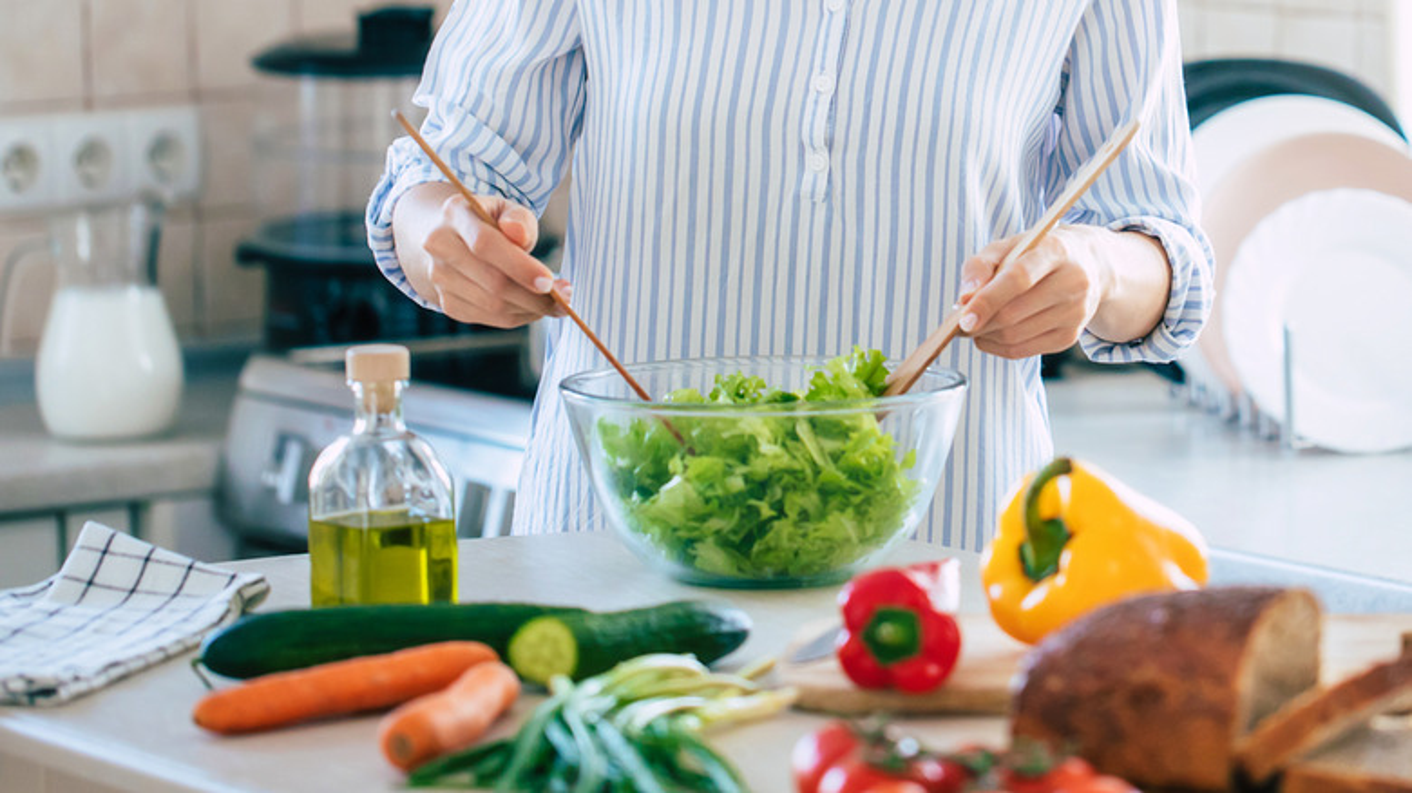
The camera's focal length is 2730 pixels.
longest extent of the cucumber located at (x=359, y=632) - 0.21 m
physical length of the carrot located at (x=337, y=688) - 0.16 m
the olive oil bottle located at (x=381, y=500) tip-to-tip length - 0.15 m
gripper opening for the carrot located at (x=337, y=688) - 0.03 m
